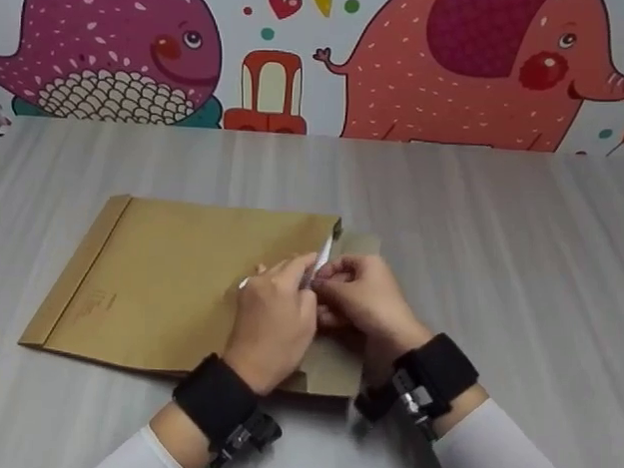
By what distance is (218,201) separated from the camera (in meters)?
0.745

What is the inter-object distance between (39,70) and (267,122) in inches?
14.33

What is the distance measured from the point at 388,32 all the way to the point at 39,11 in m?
0.493

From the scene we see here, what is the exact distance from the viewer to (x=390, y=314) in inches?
20.57

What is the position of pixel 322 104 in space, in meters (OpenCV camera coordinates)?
(0.017, -0.203, 0.807)

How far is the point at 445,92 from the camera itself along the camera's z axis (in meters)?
0.785

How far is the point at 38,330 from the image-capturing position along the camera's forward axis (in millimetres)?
596

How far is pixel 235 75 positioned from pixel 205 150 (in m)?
0.128

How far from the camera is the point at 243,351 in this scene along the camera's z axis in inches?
19.05

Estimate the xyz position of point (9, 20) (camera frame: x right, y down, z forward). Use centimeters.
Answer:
(-43.7, -30.7, 70.7)

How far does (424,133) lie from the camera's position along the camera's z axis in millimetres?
847

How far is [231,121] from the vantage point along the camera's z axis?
2.746ft

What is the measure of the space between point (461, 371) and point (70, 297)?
1.477 ft

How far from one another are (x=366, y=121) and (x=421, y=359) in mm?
435

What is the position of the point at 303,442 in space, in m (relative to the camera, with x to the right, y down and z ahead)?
(-0.010, 0.212, 0.553)

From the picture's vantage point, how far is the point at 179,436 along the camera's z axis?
444 millimetres

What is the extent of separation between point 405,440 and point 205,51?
56.9cm

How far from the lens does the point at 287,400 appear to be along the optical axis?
580 millimetres
